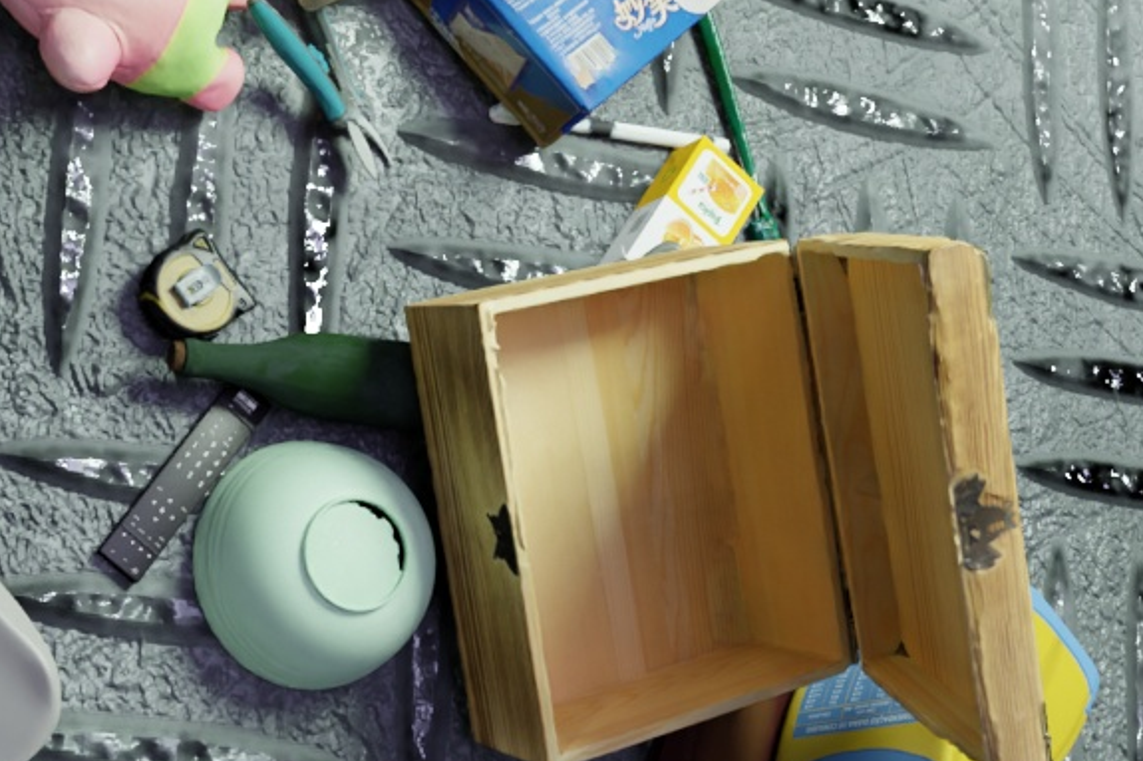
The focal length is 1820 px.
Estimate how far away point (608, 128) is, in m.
1.241
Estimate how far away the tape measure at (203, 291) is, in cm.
109.1
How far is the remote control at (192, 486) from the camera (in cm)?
108.0
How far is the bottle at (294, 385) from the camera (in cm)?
109.8
